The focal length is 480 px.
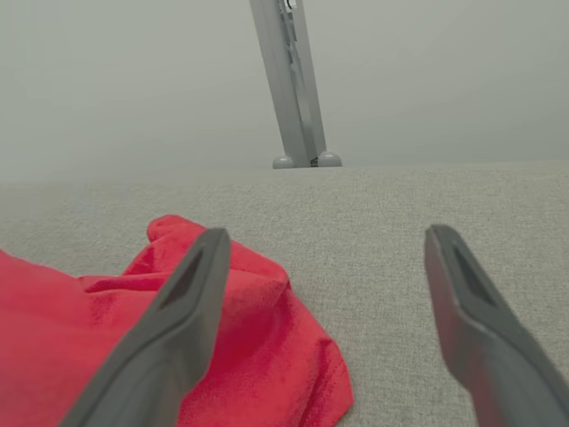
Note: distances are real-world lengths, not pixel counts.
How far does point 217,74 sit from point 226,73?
0.015 metres

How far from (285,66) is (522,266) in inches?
20.62

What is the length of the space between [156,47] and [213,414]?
67.3 cm

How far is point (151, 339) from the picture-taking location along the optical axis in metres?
0.077

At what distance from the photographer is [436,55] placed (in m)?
0.652

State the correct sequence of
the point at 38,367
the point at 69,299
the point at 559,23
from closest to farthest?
the point at 38,367 < the point at 69,299 < the point at 559,23

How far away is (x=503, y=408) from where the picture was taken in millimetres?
68

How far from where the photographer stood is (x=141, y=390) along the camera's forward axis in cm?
7.0

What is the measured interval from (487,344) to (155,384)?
0.051 metres

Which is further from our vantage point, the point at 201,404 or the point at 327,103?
the point at 327,103

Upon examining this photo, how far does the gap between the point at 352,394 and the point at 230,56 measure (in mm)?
609

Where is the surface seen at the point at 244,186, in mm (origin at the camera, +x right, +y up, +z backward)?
(-39, 27, -477)

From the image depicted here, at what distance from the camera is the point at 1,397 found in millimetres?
213

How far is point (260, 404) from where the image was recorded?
0.221m

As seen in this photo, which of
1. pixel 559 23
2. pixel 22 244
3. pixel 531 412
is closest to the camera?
pixel 531 412

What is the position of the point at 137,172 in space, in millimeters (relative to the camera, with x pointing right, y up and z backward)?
(-272, 77, -920)

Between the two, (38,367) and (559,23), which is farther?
(559,23)

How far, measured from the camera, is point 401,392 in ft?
0.797

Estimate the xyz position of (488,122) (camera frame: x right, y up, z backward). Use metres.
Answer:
(0.296, 0.133, -0.683)

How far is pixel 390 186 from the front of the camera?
1.401ft

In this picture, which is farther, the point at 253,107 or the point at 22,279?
the point at 253,107

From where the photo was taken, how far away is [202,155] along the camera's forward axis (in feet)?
2.824
